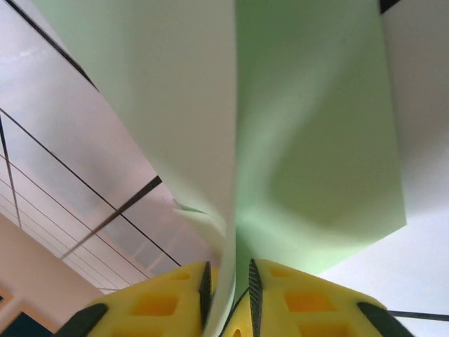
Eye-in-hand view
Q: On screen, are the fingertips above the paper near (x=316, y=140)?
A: no
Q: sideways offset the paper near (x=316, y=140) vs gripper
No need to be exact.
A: right by 0.02 m
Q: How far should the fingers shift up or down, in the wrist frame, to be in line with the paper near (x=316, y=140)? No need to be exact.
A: up by 0.05 m
